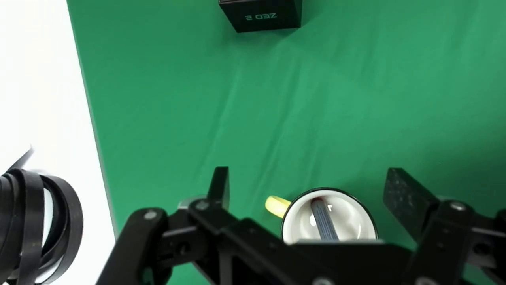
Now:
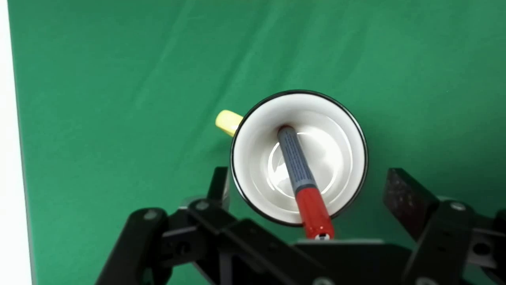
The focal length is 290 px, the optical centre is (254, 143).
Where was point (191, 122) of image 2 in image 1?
[242, 194]
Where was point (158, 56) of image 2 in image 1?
[211, 143]
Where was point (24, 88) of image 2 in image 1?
[111, 172]
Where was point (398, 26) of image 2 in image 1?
[396, 110]
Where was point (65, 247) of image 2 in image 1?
out of view
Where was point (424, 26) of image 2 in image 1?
[416, 109]
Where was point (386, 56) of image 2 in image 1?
[389, 135]
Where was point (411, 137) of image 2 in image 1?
hidden
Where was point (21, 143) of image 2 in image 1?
[113, 215]
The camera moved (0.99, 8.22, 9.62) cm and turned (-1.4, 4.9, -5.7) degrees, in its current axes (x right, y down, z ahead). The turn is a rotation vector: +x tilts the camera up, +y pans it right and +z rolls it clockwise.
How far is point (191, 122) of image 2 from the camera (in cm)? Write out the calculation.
In image 1: (242, 194)
Lens distortion: small
Corrected for the turn = (242, 194) rotated by (1.4, -4.9, 5.7) degrees = (212, 184)
Parallax in y = 184 - 122 = 62 px
Pixels from centre = 184 - 143 = 41 px
Depth = (focal length · move down - pixels from centre · move ahead) / parallax = (290 · 8.22 - 41 · 9.62) / 62 = (2383.8 - 394.42) / 62 = 1989.38 / 62 = 32.1 cm
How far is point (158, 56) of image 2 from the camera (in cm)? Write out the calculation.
In image 1: (211, 143)
Lens distortion: small
Corrected for the turn = (211, 143) rotated by (1.4, -4.9, 5.7) degrees = (186, 130)
Parallax in y = 130 - 56 = 74 px
Pixels from centre = 130 - 143 = -13 px
Depth = (focal length · move down - pixels from centre · move ahead) / parallax = (290 · 8.22 - (-13) · 9.62) / 74 = (2383.8 - (-125.06)) / 74 = 2508.86 / 74 = 33.9 cm
